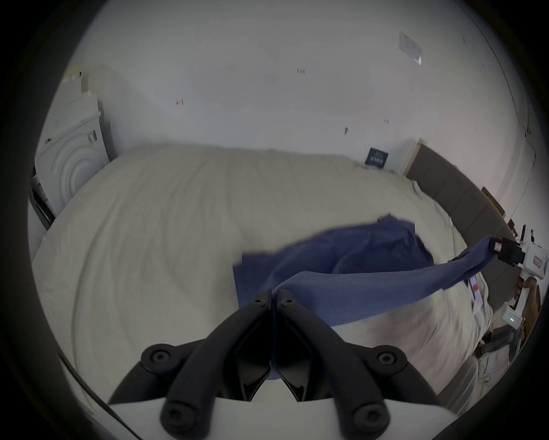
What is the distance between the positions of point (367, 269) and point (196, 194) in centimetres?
51.4

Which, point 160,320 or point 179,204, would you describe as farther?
point 179,204

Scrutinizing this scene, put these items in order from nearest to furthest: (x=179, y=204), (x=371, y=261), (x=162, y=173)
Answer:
(x=371, y=261), (x=179, y=204), (x=162, y=173)

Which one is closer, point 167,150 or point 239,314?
point 239,314

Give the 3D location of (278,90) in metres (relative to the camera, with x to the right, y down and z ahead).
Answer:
(0.019, -0.678, 0.666)

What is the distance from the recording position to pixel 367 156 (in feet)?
3.11

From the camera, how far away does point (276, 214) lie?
1.446ft

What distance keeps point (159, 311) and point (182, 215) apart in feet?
0.82

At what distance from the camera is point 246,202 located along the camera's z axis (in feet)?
1.50

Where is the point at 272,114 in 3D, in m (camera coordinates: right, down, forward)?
(-0.012, -0.576, 0.761)

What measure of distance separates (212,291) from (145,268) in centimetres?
16.3

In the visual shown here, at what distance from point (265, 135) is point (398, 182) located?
2.832ft

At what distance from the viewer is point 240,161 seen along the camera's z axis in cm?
66.3

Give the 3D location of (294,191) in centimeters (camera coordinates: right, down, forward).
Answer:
(6.4, -9.7, 53.6)

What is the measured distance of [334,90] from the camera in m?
0.66

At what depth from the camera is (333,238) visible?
37.2 cm

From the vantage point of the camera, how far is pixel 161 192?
442 millimetres

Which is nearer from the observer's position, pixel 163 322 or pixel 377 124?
pixel 163 322

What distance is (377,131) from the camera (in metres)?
0.82

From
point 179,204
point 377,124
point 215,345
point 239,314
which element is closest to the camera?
point 215,345

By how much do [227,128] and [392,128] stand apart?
3.492 feet

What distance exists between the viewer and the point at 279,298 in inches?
3.79

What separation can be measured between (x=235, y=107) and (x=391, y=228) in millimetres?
904
